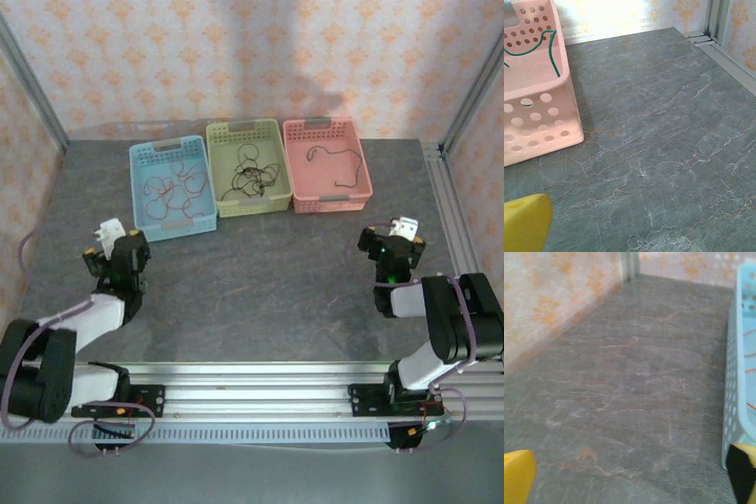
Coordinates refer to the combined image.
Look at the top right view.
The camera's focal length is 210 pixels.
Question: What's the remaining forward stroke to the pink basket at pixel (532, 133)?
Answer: 9.3 cm

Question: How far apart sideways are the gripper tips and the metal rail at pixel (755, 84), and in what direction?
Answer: 16.6 cm to the right

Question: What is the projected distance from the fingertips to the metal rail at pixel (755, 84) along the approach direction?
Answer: 25.5 cm

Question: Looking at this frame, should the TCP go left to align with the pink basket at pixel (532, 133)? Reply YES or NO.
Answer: YES

